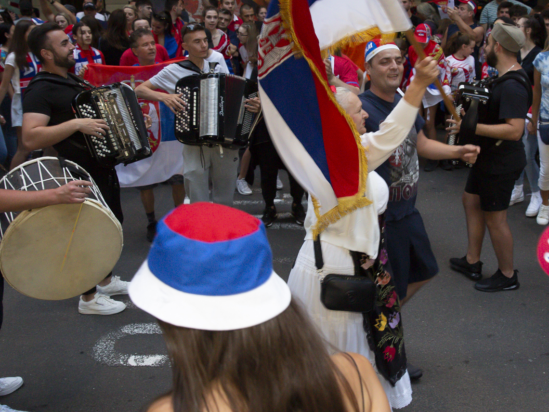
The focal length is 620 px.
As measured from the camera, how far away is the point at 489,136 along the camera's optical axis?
4.25 m

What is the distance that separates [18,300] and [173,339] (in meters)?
4.27

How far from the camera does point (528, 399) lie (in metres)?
3.49

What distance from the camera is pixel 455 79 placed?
807 centimetres

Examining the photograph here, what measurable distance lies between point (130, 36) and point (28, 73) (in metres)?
1.97

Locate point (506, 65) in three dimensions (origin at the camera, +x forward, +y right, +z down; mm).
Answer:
(4403, 1739, -1049)

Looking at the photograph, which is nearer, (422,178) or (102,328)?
(102,328)

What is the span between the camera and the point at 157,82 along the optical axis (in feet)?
18.9

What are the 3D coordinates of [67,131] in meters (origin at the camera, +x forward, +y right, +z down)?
(4.43, -1.42, -0.52)

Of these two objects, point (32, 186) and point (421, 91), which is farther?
point (32, 186)

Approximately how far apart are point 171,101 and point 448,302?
9.35 ft

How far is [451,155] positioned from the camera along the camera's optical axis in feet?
11.1

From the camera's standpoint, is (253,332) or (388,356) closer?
(253,332)

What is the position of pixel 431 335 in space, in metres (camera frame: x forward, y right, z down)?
(4.27, 1.10, 0.91)

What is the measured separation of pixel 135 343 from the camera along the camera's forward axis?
4.47m

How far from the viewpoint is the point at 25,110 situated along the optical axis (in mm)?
4463

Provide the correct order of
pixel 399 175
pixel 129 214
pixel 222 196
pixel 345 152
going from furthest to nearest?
1. pixel 129 214
2. pixel 222 196
3. pixel 399 175
4. pixel 345 152

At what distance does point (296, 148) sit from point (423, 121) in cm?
146

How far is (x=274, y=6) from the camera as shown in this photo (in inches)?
102

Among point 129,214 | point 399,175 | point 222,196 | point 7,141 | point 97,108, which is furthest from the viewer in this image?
point 7,141

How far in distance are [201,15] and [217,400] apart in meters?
11.4

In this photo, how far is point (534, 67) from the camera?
5.98 meters

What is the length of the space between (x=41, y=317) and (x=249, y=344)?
4.00 metres
